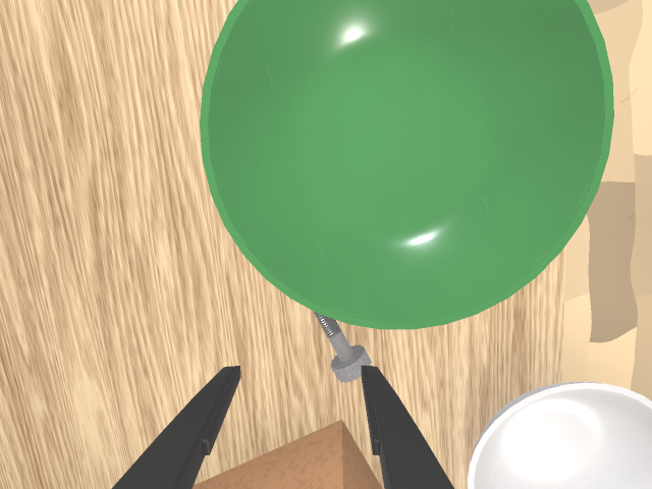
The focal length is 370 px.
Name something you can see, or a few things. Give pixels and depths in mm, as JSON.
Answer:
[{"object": "bolt", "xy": [347, 356], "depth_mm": 180}, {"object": "bowl", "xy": [405, 148], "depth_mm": 169}]

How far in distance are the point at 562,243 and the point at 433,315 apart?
0.05 m

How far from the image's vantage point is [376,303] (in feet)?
0.51

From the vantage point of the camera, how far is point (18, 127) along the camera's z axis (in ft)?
0.58

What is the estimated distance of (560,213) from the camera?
140 mm

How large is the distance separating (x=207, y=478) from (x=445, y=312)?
17.2cm

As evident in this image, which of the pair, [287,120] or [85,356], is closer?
[287,120]

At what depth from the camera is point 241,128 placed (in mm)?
148

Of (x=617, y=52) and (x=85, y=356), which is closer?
(x=617, y=52)

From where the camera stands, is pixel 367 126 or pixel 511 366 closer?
pixel 367 126

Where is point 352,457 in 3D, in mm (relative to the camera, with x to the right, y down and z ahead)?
(14, 108, 188)

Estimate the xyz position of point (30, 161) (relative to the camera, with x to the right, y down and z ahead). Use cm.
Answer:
(-14.4, -4.0, 18.0)

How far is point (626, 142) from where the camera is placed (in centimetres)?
17.2

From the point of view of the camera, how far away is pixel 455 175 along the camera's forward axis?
0.559 feet

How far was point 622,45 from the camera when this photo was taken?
0.16 meters

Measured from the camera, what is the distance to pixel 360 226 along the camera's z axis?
176mm

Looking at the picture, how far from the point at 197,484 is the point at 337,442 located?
3.64 inches

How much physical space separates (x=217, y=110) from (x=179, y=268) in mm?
88
